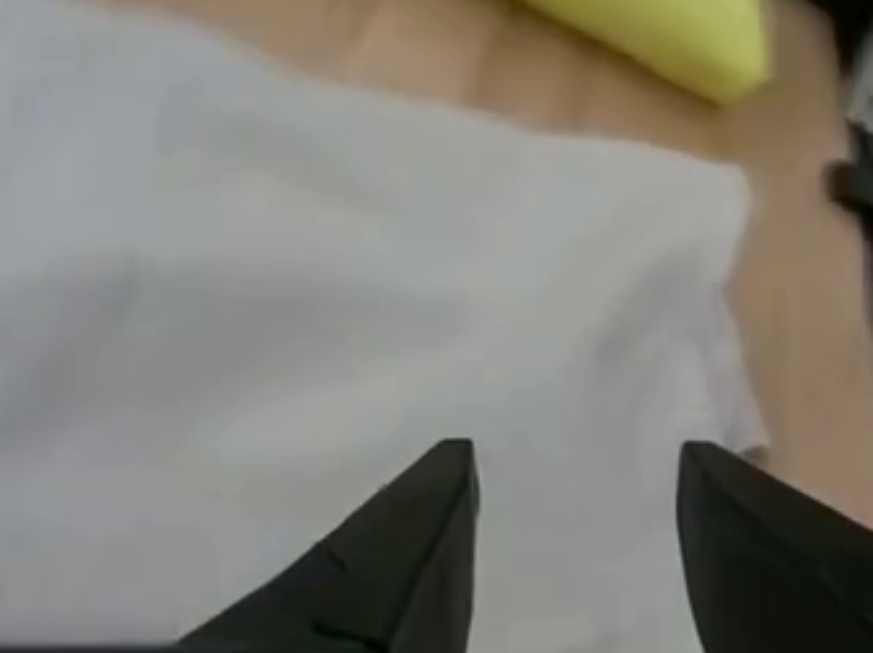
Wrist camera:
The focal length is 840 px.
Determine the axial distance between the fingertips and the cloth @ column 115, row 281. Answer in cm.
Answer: 10.1 centimeters
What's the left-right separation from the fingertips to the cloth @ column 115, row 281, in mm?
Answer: 109 millimeters left
